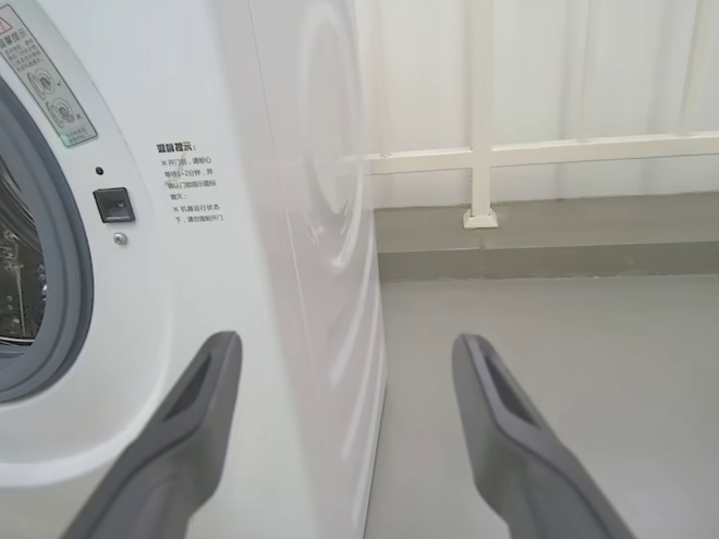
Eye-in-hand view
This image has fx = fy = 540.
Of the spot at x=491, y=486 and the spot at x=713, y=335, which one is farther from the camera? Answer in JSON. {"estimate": "spot at x=713, y=335"}
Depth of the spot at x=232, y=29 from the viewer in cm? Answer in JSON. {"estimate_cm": 25.8}
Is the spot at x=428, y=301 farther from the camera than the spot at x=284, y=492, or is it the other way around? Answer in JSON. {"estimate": "spot at x=428, y=301"}
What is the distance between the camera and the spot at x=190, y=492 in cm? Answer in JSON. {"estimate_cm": 7.8}
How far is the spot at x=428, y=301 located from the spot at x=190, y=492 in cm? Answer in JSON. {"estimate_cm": 97.7}
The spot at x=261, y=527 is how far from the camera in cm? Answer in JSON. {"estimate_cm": 41.2}
